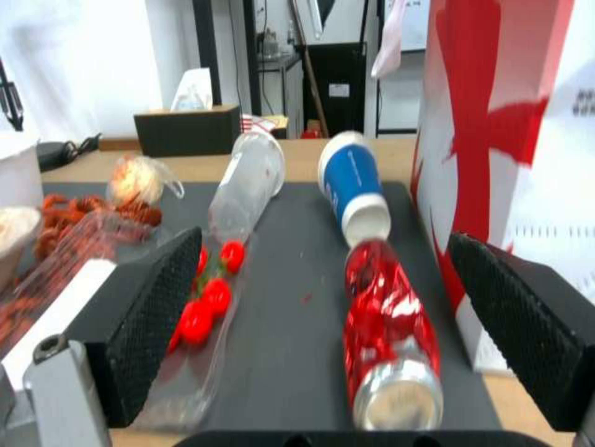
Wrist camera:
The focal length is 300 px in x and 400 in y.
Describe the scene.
Two black gripper fingers frame a table with a dark grey mat, where a shiny red can, a blue and white cup and a clear cup lie on their sides. Small red round items in clear plastic and white containers are on the left, and a white bag with a red design stands on the right. A dark tissue box sits at the back of the table.
What's the distance to the takeout bag at (514, 124) from the camera position? Measure in m. Number only.
0.190
farther from camera: the tipped blue cup at (352, 186) than the crushed red can at (390, 322)?
Yep
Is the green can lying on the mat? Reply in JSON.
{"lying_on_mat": true, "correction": "The can is red and silver, not green."}
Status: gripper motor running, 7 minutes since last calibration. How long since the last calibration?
It has been 7 minutes since the last calibration.
Depth to the spot at (212, 266), please. Measure in m. Number only.
0.345
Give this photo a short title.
Gripper over a cluttered tabletop
